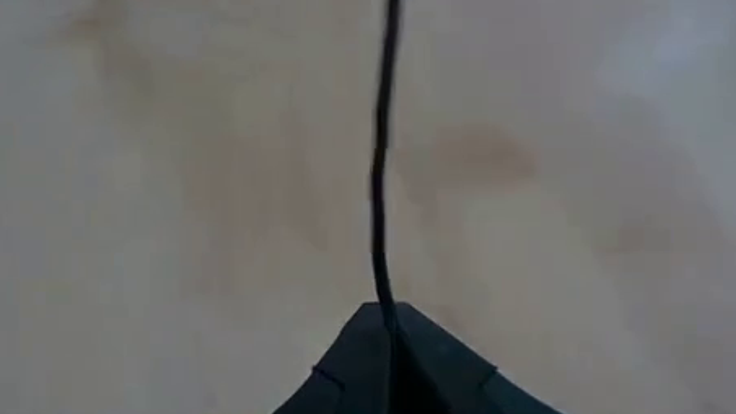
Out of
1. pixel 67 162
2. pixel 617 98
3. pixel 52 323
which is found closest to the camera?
pixel 52 323

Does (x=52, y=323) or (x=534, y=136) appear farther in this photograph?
(x=534, y=136)

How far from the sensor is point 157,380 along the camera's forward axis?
0.144 m

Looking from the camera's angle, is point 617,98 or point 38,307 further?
point 617,98

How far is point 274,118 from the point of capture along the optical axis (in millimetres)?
190

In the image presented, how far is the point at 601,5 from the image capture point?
0.225m

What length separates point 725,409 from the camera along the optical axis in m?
0.147

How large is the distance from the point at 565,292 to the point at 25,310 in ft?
0.536

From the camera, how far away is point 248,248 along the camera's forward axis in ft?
0.541

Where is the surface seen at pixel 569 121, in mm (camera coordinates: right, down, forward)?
(71, -30, 195)

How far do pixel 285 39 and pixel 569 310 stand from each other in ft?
0.466

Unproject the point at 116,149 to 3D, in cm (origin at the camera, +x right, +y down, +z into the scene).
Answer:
(-8.8, -2.0, 18.1)

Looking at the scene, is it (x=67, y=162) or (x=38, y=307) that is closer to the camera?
(x=38, y=307)

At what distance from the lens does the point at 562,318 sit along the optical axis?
0.158 metres

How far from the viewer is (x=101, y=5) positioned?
21.5 cm

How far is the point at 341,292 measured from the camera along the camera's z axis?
15.9 centimetres

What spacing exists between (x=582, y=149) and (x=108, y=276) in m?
0.163

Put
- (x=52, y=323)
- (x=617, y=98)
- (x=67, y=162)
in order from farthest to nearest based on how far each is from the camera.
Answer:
(x=617, y=98) > (x=67, y=162) > (x=52, y=323)

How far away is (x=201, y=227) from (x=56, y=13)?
12.1 cm

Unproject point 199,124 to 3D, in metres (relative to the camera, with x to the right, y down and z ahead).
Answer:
(-0.060, -0.029, 0.188)

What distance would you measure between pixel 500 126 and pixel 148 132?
0.125 metres

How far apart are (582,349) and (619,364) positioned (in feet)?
0.035

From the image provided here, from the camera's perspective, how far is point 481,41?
213 millimetres
